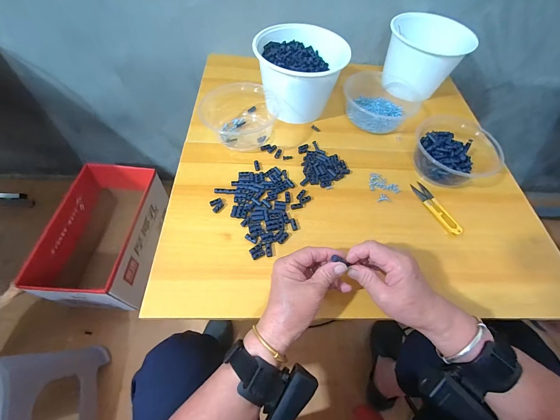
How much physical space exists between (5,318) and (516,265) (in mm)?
1156

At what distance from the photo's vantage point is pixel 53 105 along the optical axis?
2.317 feet

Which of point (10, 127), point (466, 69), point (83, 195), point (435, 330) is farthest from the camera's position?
point (10, 127)

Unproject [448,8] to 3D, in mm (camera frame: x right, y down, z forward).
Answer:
(333, -400, 509)

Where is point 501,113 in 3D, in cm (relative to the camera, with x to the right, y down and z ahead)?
(61.4, -26.7, 71.2)

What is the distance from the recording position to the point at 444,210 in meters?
0.400

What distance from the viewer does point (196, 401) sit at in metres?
0.245

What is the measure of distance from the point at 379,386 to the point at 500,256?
43.5 centimetres

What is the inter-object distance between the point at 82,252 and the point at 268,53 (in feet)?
2.473

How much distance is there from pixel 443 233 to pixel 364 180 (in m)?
0.140

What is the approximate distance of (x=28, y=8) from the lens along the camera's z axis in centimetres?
52.9

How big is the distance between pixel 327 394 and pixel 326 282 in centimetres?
55.6

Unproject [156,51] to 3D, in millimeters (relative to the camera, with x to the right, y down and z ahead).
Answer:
(-304, -390, 632)

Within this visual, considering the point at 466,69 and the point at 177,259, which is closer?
the point at 177,259

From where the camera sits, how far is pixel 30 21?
547 millimetres

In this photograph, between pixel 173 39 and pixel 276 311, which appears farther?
pixel 173 39

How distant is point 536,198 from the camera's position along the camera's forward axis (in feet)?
2.966

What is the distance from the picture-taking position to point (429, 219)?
0.395 m

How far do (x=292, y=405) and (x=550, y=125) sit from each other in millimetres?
992

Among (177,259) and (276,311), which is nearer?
(276,311)

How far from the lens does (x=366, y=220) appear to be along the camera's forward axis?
39.7 centimetres

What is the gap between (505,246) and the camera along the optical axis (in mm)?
378

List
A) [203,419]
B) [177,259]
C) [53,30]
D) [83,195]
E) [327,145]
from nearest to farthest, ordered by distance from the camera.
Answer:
[203,419], [177,259], [327,145], [53,30], [83,195]
